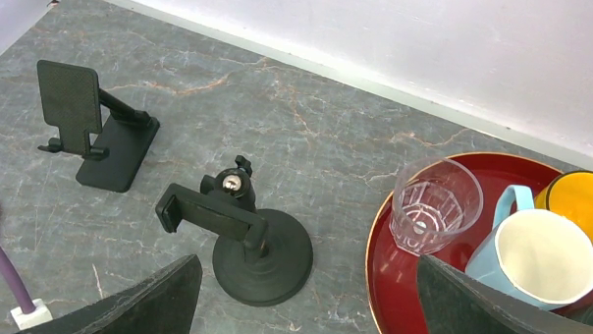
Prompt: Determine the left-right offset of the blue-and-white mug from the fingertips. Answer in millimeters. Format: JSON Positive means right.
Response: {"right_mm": 187}

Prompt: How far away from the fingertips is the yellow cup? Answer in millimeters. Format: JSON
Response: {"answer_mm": 366}

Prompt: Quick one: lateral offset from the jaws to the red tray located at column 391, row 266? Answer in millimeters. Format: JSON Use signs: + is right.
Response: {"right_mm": 90}

